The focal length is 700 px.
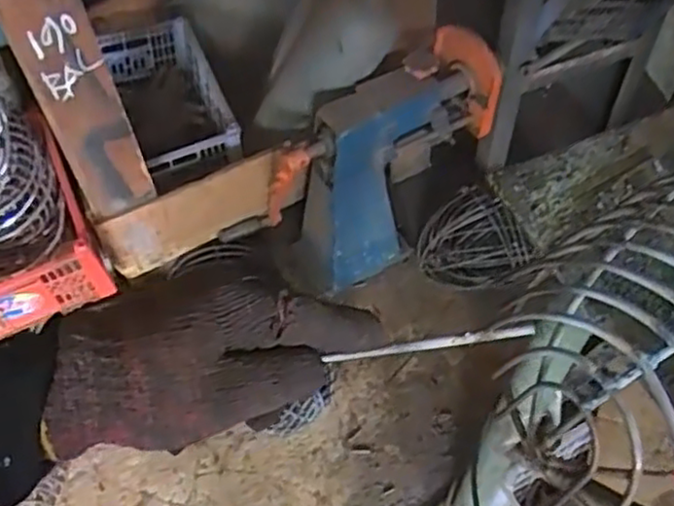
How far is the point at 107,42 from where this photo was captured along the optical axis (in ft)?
5.355

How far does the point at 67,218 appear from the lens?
1.406 metres

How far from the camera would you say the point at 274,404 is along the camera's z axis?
33.0 centimetres

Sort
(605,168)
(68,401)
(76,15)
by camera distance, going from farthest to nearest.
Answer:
(76,15)
(605,168)
(68,401)

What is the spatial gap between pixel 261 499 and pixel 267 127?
74.7 centimetres

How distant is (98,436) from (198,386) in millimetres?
49

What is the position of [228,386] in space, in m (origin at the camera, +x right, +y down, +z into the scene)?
(-0.049, 0.060, 0.312)

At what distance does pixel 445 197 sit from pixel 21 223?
919mm

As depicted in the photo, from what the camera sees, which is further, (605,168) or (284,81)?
(284,81)

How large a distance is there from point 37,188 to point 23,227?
81 mm

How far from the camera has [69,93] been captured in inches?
45.08

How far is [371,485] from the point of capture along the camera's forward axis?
50.90 inches

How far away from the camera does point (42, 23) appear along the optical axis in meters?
1.025

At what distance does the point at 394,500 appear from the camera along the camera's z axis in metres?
1.273

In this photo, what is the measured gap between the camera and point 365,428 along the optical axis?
1.359 m

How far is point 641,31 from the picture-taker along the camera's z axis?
1.417 meters

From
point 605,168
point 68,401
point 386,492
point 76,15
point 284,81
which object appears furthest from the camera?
point 284,81

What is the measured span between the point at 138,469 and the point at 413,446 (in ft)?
1.721

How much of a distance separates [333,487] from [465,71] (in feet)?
2.755

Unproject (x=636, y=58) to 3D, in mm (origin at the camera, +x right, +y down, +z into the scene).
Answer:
(640, -414, 1492)

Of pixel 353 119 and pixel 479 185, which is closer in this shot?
pixel 353 119

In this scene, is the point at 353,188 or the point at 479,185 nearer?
the point at 353,188

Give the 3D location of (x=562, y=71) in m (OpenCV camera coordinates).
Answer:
(0.462, -0.371, 1.429)
